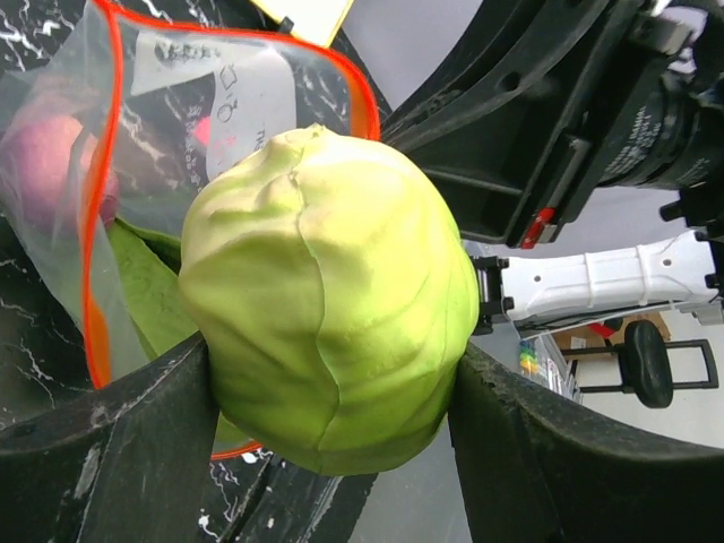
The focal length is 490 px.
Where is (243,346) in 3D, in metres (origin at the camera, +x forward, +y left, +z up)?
(0.109, 0.027, -0.017)

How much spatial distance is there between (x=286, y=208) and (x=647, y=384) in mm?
2041

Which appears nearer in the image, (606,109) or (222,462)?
(606,109)

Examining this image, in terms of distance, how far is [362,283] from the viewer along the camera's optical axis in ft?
0.333

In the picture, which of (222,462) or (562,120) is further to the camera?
(222,462)

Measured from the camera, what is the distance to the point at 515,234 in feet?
0.680

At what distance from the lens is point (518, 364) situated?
2.881 feet

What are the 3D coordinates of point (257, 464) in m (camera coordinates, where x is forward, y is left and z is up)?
(0.437, 0.095, -0.175)

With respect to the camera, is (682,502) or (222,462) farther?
(222,462)

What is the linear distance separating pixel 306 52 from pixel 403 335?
0.123m

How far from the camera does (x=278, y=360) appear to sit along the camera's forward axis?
0.106 m

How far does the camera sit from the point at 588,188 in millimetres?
198

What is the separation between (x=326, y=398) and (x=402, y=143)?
0.108 metres

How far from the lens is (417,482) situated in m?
0.603

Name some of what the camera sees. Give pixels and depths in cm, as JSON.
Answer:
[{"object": "cabbage", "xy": [332, 294], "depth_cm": 10.0}]

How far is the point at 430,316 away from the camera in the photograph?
109 mm

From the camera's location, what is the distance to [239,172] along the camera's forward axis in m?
0.121

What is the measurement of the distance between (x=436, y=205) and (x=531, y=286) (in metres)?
0.445
